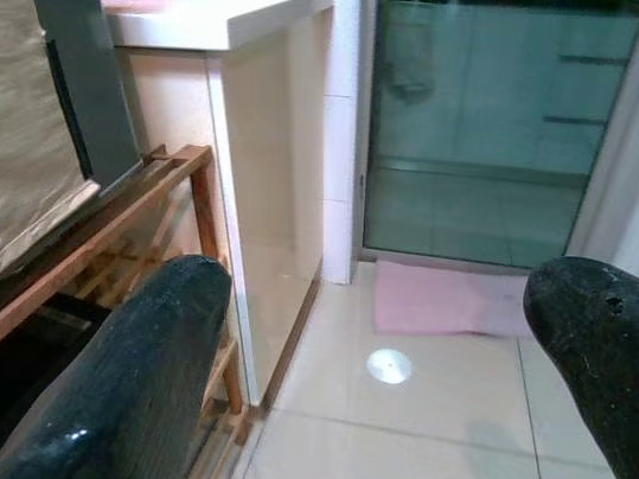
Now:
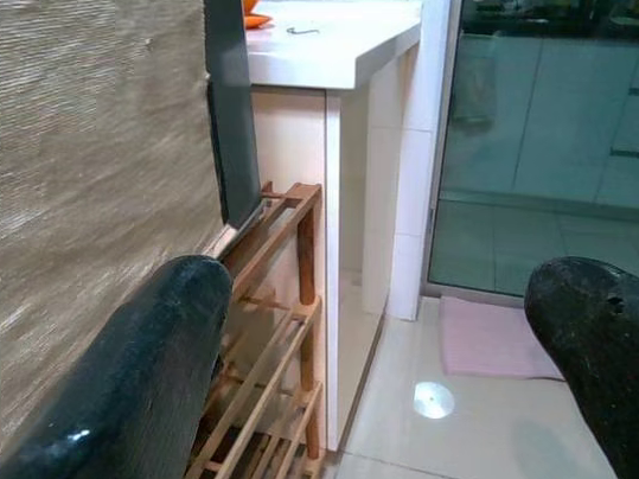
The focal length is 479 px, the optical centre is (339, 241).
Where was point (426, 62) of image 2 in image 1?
[343, 28]
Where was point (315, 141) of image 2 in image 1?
[201, 103]
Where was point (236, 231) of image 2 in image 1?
[101, 187]
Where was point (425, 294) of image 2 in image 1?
[361, 259]
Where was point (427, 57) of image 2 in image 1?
[343, 22]
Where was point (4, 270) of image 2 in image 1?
out of view
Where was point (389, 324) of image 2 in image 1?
[323, 288]
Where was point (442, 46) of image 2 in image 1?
[358, 13]
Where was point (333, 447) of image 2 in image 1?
[256, 402]
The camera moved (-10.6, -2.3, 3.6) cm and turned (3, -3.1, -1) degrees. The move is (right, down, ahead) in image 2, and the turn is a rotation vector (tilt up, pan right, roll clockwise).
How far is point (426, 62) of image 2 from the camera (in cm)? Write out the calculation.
In image 1: (343, 28)
Lens distortion: small
Corrected for the turn = (343, 28) rotated by (-3, 3.1, 1) degrees = (372, 57)
Parallax in x = 372 - 426 = -54 px
Pixels from centre = 372 - 339 = 33 px
Depth = (focal length * move right - pixels from centre * move ahead) / parallax = (479 * (-10.6) - 33 * 3.6) / (-54) = (-5077.4 - 118.8) / (-54) = -5196.2 / (-54) = 96.2 cm
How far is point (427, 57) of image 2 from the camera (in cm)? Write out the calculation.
In image 1: (343, 22)
Lens distortion: small
Corrected for the turn = (343, 22) rotated by (-3, 3.1, 1) degrees = (372, 52)
Parallax in x = 372 - 427 = -55 px
Pixels from centre = 372 - 339 = 33 px
Depth = (focal length * move right - pixels from centre * move ahead) / parallax = (479 * (-10.6) - 33 * 3.6) / (-55) = (-5077.4 - 118.8) / (-55) = -5196.2 / (-55) = 94.5 cm
